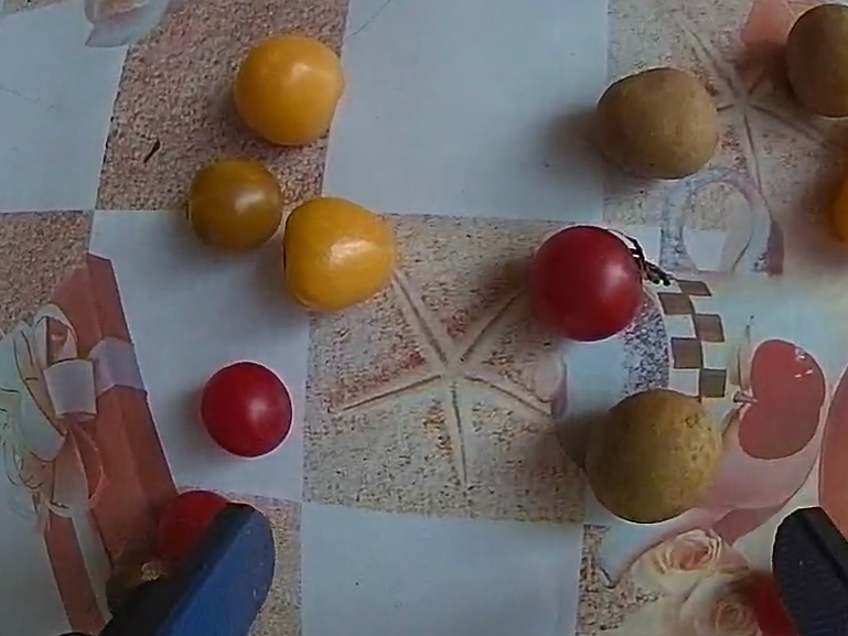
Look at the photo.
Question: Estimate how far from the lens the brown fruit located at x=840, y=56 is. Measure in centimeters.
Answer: 13.0 cm

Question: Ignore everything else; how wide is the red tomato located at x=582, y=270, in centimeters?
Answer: 2.2 cm

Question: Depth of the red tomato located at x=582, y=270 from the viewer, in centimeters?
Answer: 13.0 cm

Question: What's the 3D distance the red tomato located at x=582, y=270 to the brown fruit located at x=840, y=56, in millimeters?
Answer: 76 mm

